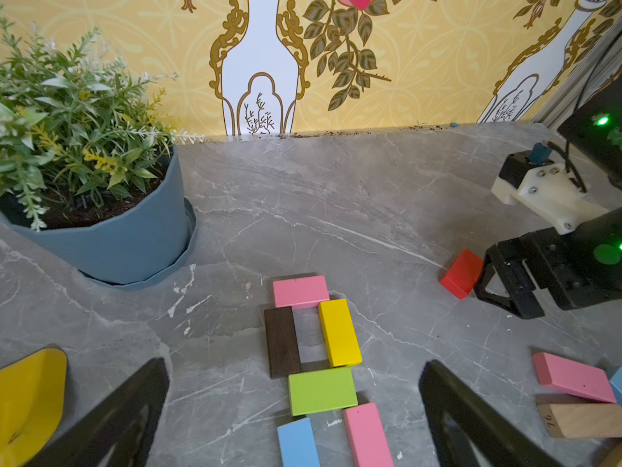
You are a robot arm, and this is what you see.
forward reach from fingertips to the dark brown block @ (282, 342) - 118 millimetres
forward reach from fingertips to the top pink block @ (301, 291) - 164 millimetres
forward reach from fingertips to the green block @ (322, 390) - 85 millimetres
forward reach from fingertips to the yellow block @ (339, 332) - 129 millimetres
the yellow block @ (339, 332) lateral offset from jaws - Right 51 millimetres
side shift to align with the top pink block @ (301, 291) - Right 13 millimetres
